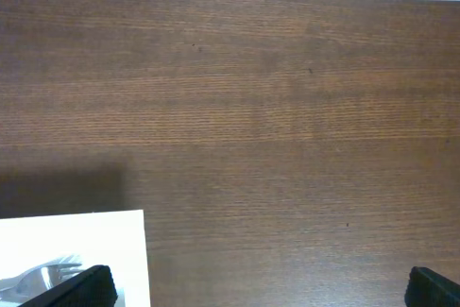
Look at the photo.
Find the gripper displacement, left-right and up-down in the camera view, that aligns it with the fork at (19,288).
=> Left 210 mm / down 135 mm.
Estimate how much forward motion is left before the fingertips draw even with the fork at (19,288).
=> 126 mm.
